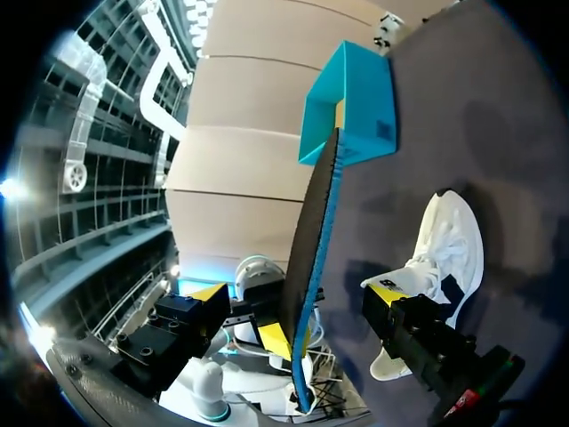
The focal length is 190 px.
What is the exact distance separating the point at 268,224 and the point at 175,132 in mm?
5405

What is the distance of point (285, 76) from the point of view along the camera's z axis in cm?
147.5

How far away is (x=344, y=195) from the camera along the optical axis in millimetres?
601

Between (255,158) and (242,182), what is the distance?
0.270m

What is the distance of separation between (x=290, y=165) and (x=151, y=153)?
594.8 centimetres

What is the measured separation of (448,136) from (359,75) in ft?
0.792

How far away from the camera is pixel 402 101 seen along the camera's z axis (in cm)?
32.0

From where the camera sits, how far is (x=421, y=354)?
0.134 ft

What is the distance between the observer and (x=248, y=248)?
186.7 cm

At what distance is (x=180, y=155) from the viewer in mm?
1472

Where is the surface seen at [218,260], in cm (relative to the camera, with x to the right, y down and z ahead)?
(-86.5, 45.3, 190.2)

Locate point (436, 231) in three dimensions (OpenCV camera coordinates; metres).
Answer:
(0.177, 0.016, 0.190)

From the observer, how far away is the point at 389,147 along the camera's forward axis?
0.356 meters

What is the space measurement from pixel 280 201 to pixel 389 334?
1.611 meters

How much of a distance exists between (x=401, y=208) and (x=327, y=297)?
447mm

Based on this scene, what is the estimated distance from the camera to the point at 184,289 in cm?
166.8

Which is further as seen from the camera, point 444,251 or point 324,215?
point 444,251

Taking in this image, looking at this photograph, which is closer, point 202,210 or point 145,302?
point 202,210

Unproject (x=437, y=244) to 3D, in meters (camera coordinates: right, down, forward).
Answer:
(0.165, 0.029, 0.172)

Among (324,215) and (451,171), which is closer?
(324,215)

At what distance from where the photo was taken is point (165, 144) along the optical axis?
15.703 ft

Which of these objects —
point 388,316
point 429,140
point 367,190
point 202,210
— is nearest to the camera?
point 388,316

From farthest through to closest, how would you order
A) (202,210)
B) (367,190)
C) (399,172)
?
(202,210) → (367,190) → (399,172)
